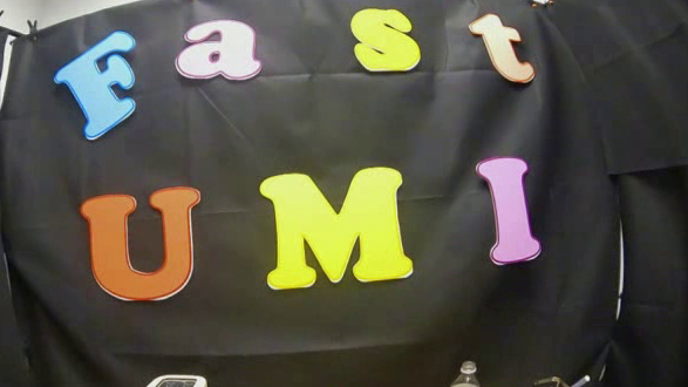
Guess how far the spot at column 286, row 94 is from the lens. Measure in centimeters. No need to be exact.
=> approximately 89 cm
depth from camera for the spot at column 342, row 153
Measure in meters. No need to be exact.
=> approximately 0.89 m
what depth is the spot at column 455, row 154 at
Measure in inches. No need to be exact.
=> approximately 36 in
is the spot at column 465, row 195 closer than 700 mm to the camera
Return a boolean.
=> false
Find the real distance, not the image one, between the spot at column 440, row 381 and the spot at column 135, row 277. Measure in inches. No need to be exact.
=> approximately 32 in
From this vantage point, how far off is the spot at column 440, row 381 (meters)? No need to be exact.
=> approximately 0.82 m
